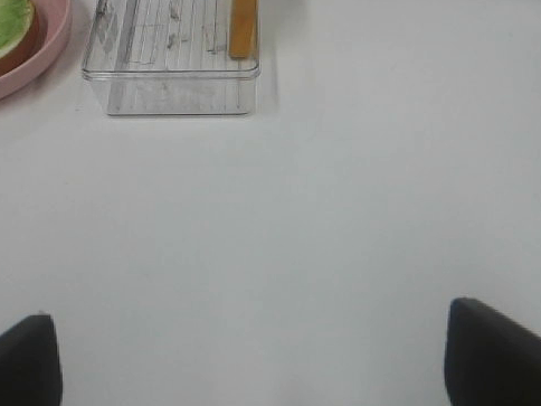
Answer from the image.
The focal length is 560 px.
Guess how far the spot at (533, 2) is from the lens. 0.542m.
How much distance separates the camera from the spot at (538, 133)? 0.446m.
The spot at (162, 252): more than 0.8m from the lens or not? No.
Camera-to-spot at (18, 54) range? 0.459m.
Depth check: is the spot at (316, 25) in front of the spot at (38, 157) from the camera's point of view? No.
0.3m: is the spot at (161, 158) farther than that from the camera? Yes.
Between the spot at (533, 2) and the spot at (161, 158), how far is it? 0.383m.
